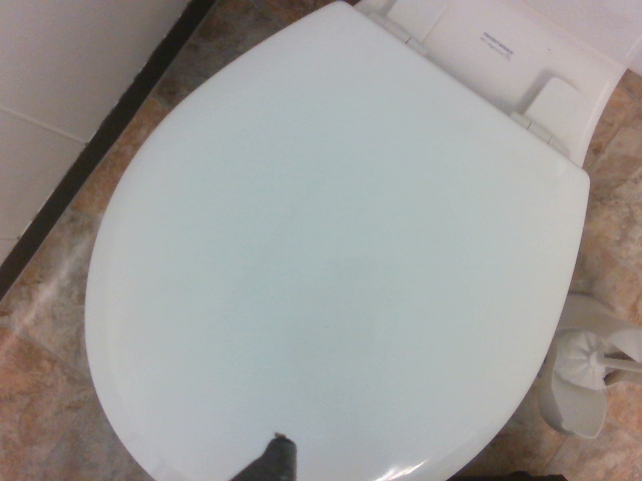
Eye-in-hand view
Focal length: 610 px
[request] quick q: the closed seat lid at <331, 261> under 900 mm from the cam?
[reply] yes
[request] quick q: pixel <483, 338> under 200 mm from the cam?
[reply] no
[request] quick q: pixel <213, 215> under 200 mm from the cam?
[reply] no
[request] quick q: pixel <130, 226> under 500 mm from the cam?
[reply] yes
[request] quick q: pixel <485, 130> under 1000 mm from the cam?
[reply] yes
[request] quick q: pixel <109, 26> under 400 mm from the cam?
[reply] no
